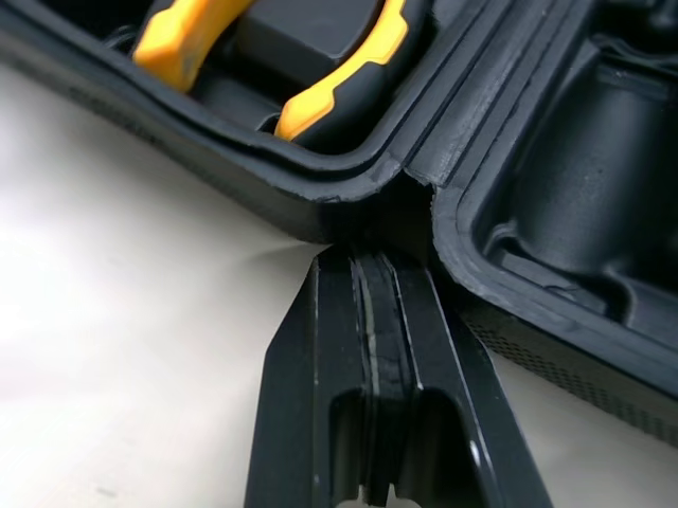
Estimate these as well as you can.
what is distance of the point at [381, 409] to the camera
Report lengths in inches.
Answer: 2.1 in
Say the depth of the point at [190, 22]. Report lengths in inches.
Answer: 3.4 in
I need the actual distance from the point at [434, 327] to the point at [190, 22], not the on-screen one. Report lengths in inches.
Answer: 3.1 in
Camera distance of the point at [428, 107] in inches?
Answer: 3.0 in
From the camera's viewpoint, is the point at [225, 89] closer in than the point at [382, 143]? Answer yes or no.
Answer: No
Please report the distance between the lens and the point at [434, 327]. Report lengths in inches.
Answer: 2.4 in
